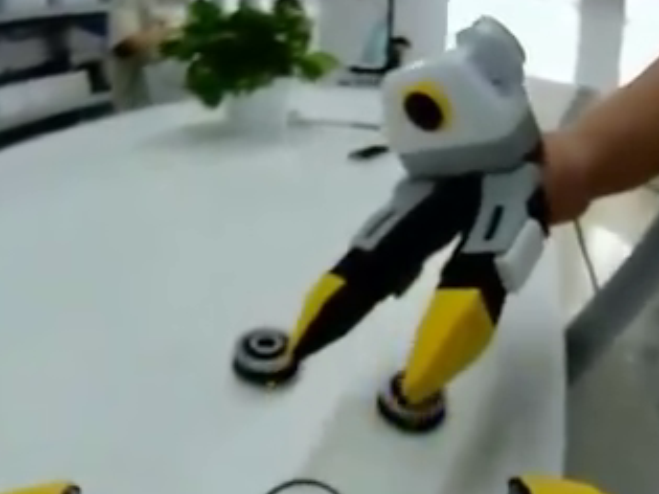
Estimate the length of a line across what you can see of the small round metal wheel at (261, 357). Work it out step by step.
Actual size ≈ 3.7 cm
Edges: (253, 332), (271, 385)
Apparent size = √((271 - 253)² + (385 - 332)²) = 56 px
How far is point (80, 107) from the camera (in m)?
2.425
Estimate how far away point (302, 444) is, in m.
0.235
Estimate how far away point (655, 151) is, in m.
0.219
